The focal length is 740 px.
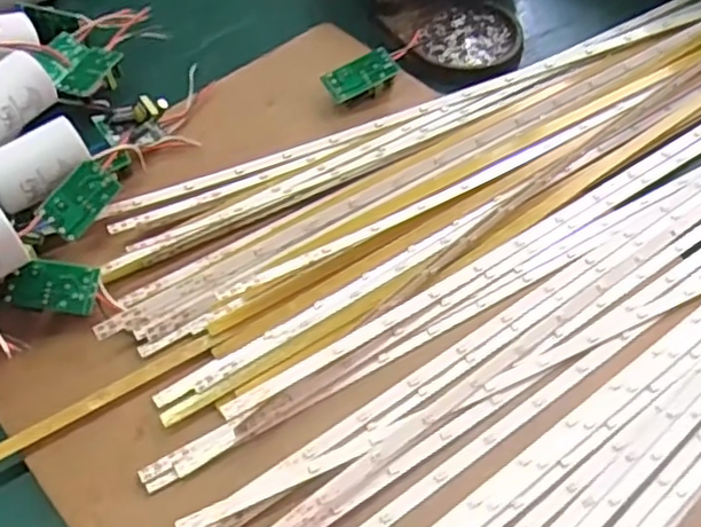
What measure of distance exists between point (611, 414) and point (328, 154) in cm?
17.9

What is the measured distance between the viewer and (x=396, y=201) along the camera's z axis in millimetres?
346

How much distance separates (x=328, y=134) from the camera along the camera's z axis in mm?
382

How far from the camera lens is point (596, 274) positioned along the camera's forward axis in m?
0.328

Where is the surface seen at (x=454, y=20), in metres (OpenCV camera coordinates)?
(0.061, -0.143, 0.437)

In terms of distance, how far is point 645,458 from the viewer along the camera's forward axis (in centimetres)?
27.9

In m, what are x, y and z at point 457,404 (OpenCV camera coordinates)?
(0.042, 0.055, 0.290)

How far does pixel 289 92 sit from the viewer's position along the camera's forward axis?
0.401m

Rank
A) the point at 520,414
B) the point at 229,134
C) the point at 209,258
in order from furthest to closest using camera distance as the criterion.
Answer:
the point at 229,134
the point at 209,258
the point at 520,414

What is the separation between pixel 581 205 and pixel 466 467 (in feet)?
0.466

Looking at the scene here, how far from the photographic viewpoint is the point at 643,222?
34.5 cm

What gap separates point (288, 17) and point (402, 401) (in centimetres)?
25.6

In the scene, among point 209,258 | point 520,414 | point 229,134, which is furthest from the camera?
point 229,134

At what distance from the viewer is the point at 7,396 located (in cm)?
30.0

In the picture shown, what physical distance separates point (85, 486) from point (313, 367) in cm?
9.5

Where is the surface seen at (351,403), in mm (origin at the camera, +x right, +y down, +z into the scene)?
(0, 55, 292)

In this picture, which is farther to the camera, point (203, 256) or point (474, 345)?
point (203, 256)

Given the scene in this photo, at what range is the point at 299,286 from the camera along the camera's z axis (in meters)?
0.321

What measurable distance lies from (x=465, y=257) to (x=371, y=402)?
80 millimetres

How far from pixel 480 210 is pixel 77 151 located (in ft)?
0.606

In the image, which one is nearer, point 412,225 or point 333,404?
point 333,404

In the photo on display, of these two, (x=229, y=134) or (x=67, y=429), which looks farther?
(x=229, y=134)

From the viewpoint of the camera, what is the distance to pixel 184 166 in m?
0.369
